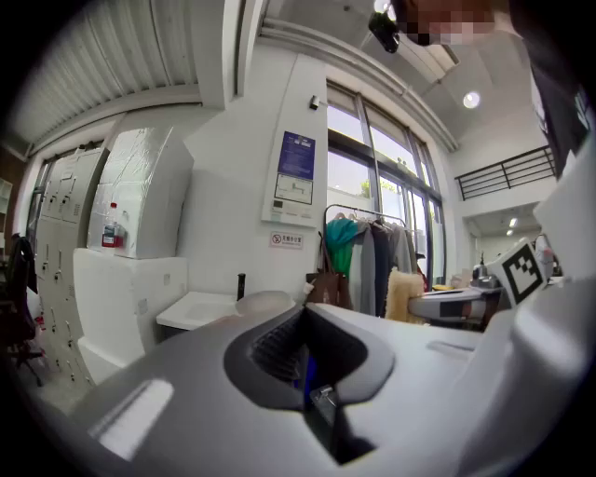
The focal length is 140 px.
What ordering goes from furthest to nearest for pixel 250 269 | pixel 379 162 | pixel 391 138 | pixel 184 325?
pixel 391 138
pixel 379 162
pixel 250 269
pixel 184 325

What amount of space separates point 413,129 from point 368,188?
3003 mm

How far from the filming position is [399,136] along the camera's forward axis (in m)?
2.444

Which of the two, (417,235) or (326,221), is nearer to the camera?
(326,221)

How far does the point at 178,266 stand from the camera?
0.675m

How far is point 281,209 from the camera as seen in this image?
1008mm

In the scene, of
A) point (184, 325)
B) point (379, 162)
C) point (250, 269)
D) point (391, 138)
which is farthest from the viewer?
point (391, 138)

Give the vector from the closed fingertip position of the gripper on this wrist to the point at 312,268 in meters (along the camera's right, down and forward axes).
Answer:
(0.089, 0.187, 0.970)

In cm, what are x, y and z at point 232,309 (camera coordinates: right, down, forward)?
(-40.0, 42.5, 73.2)

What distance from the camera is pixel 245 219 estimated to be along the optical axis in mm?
962

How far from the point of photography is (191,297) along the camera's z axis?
27.36 inches

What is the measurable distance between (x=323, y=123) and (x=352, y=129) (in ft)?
3.479

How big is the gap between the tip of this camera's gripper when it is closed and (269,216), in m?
0.919

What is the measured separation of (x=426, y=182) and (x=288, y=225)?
337.3 centimetres

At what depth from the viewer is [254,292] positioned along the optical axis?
3.055 ft

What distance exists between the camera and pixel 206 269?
2.746 ft

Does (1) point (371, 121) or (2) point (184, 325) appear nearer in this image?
(2) point (184, 325)

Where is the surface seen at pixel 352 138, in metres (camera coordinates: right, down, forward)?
(0.740, -1.409, 1.674)

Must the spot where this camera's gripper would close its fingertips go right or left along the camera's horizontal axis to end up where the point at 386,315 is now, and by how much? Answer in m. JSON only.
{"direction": "right", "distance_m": 0.121}

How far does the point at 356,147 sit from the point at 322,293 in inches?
75.15

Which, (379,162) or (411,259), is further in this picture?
(379,162)

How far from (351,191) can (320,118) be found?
0.939 meters

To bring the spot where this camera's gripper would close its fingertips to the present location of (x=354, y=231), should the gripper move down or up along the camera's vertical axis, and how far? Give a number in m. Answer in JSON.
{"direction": "up", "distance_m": 0.102}

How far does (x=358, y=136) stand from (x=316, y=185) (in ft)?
5.412

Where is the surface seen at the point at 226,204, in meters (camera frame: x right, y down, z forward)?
(-0.523, -0.240, 0.925)

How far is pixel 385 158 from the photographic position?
73.15 inches

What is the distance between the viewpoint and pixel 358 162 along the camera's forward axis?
1.819m
